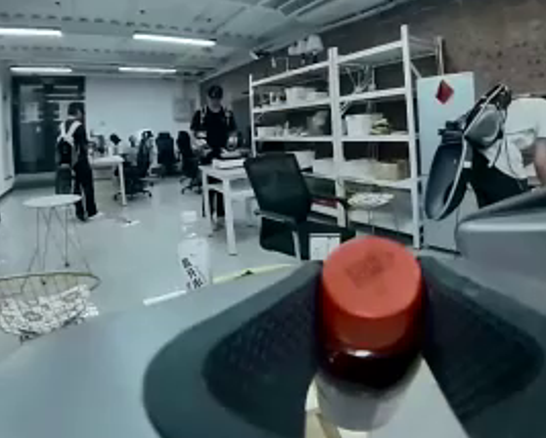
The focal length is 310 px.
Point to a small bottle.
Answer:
(373, 308)

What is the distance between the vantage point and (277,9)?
10.897ft

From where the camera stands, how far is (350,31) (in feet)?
10.876

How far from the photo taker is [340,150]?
316.3cm

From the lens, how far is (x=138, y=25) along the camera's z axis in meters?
4.341

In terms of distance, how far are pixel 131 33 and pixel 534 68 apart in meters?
5.441

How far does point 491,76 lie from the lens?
2.087m

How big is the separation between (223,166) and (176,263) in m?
1.017

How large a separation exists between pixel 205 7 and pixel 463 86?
143.75 inches

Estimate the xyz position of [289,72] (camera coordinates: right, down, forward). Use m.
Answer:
(0.145, -1.813, 3.626)

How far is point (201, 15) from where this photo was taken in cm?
403.5

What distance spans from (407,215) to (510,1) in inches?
87.83

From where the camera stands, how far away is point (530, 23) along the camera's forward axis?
5.300 feet

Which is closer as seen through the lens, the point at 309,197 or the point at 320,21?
the point at 309,197

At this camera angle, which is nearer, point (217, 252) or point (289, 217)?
point (289, 217)

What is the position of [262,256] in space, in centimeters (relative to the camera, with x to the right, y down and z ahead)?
(-9.6, 34.9, 303.1)

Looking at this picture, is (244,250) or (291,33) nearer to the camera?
(244,250)

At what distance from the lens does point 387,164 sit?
2640 mm
